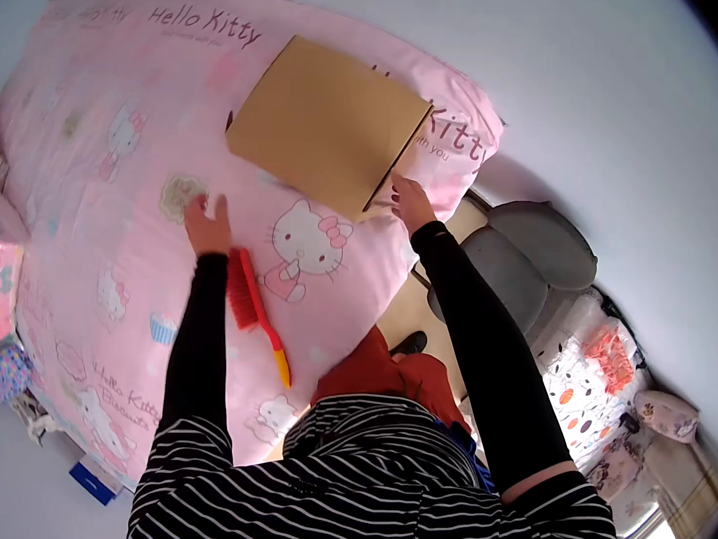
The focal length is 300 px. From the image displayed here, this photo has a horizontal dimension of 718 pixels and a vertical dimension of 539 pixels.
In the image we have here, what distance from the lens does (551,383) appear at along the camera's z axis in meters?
0.989

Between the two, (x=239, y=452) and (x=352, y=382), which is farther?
(x=239, y=452)

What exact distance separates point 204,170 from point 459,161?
1.820 ft

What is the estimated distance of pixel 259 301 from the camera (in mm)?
645

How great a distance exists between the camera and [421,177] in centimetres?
59.1

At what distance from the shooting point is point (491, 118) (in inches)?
21.77

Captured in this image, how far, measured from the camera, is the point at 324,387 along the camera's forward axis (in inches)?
22.99

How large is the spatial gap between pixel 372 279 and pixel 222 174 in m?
0.400

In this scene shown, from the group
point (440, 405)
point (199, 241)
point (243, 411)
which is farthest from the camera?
point (243, 411)

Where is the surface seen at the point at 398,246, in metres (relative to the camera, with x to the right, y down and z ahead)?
(0.082, -0.048, 0.628)

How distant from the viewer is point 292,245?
0.625m

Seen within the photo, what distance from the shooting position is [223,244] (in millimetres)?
468

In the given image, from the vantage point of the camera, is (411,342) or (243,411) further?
(411,342)

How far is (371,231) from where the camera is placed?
61.8 centimetres

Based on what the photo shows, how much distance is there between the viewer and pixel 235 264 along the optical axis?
0.606 meters

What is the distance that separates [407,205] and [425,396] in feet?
1.267

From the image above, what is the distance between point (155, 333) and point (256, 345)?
290 millimetres

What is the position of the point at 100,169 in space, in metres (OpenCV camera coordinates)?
(-0.691, -0.292, 0.557)

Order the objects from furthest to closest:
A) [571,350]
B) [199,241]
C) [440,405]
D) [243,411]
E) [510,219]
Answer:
1. [571,350]
2. [510,219]
3. [243,411]
4. [440,405]
5. [199,241]

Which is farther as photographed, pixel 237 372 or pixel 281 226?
pixel 237 372

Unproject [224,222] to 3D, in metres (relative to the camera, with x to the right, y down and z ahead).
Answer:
(-0.224, -0.082, 0.465)

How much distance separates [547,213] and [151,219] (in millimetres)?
1020

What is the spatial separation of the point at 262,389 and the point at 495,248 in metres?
0.812
